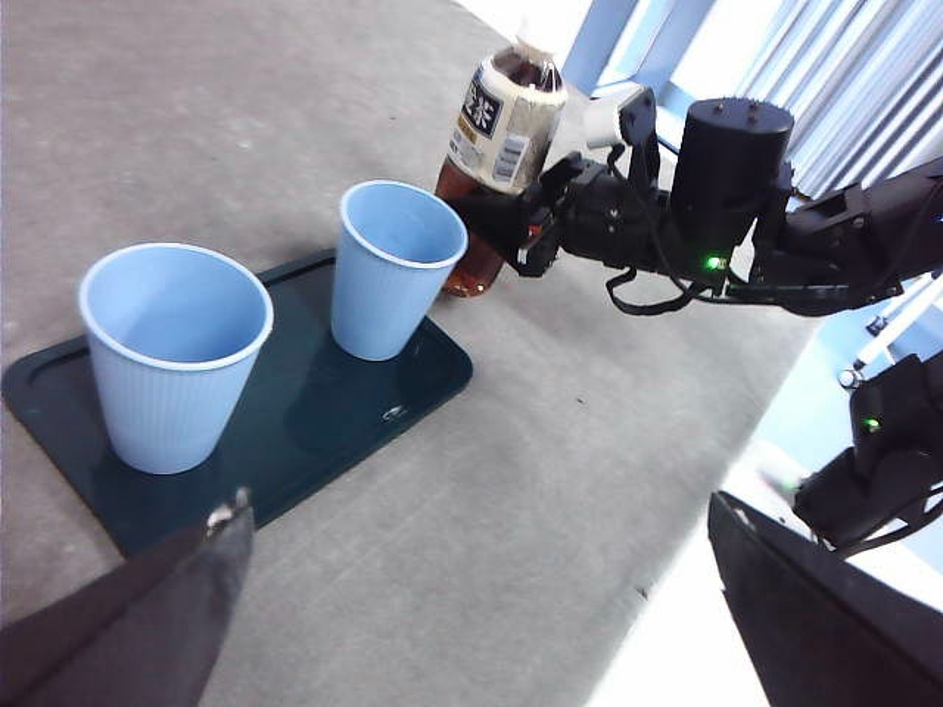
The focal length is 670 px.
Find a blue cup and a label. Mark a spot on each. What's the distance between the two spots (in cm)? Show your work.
Blue cup: at (401, 243), depth ≈ 48.3 cm
Label: at (506, 125), depth ≈ 44.0 cm
Gap in the image plane ≈ 10.2 cm
Depth gap = 48.3 - 44.0 = 4.3 cm
Distance = sqrt(gap in the image plane^2 + depth gap^2) = sqrt(10.2^2 + 4.3^2) = 11.1 cm
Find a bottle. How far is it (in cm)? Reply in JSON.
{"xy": [516, 96], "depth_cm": 42.8}
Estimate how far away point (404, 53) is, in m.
0.862
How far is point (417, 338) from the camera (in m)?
0.525
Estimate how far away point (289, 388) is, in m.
0.447
